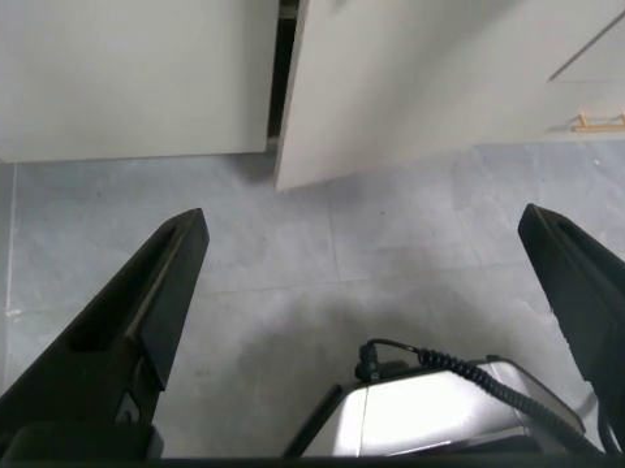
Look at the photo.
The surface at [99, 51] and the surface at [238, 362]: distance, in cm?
The surface at [99, 51] and the surface at [238, 362] sit about 50.7 centimeters from each other.
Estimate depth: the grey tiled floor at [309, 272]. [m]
Measured from the camera, the grey tiled floor at [309, 272] is 0.792 meters away.
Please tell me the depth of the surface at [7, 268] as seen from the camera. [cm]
In camera coordinates, the surface at [7, 268] has a depth of 70.1 centimeters.
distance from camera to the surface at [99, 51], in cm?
The range from the camera to the surface at [99, 51] is 44.7 centimeters.
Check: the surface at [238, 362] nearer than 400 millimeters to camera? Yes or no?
No
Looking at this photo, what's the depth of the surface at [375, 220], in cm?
The surface at [375, 220] sits 83.9 centimeters from the camera.
